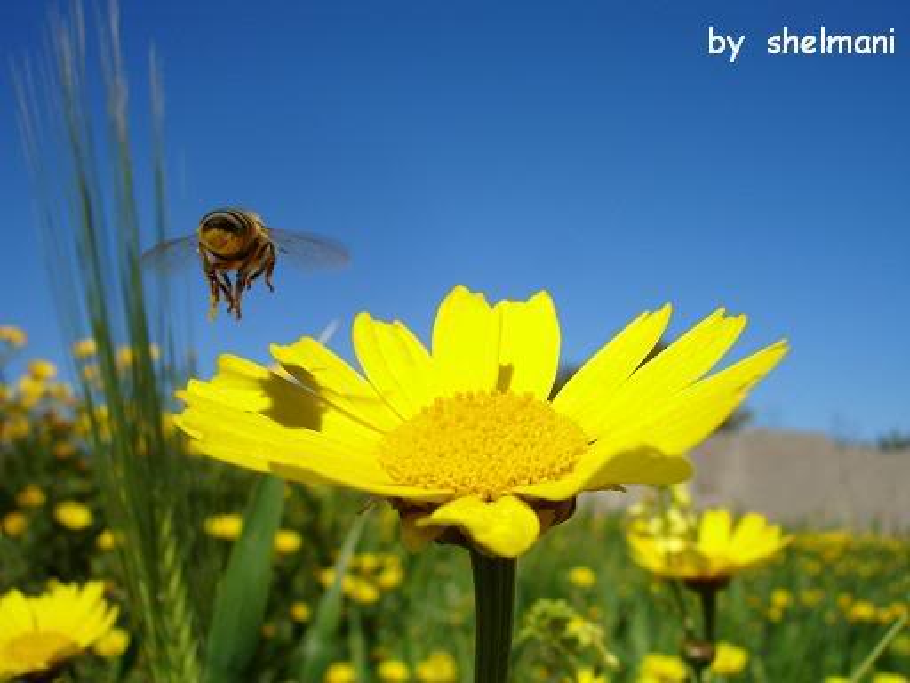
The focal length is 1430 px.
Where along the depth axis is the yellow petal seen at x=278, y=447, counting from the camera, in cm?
Depth: 10.0 centimetres.

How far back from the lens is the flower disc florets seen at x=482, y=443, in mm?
The depth is 105 millimetres.

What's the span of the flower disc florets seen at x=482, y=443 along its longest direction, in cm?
Around 1.5 centimetres long.

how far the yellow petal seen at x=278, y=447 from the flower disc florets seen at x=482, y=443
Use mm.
About 15 millimetres, straight-line.

